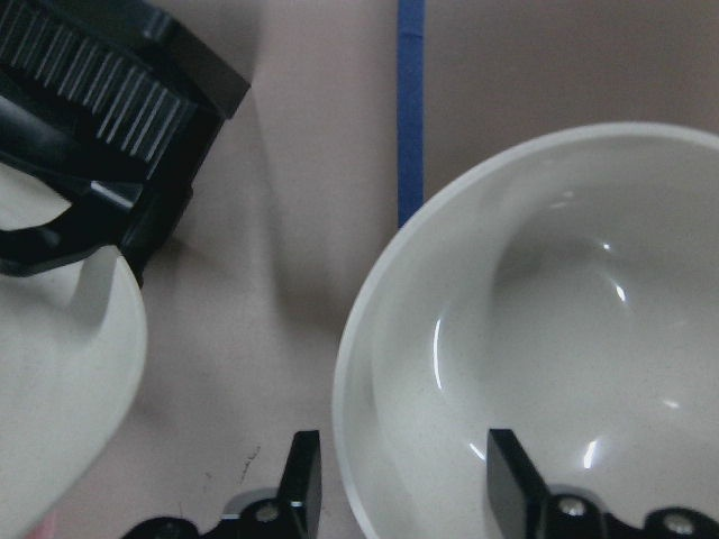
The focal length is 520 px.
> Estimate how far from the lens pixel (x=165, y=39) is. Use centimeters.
12.3 centimeters
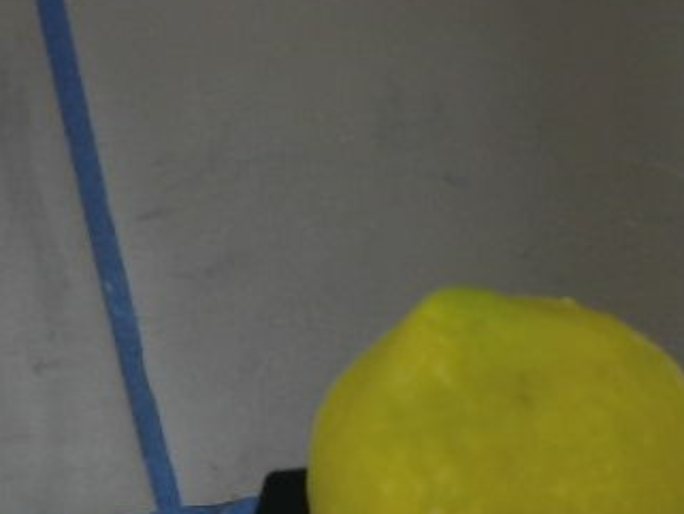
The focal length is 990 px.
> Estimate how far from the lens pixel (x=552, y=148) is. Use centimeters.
34.8 centimeters
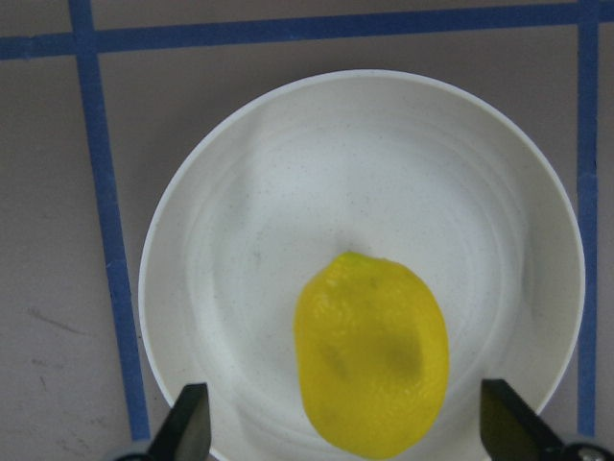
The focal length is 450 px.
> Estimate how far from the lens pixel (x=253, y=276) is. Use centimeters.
21.6 centimeters
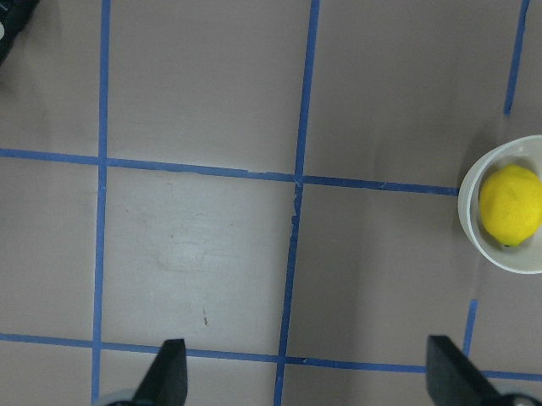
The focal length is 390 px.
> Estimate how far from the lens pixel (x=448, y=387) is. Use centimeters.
12.6 centimeters
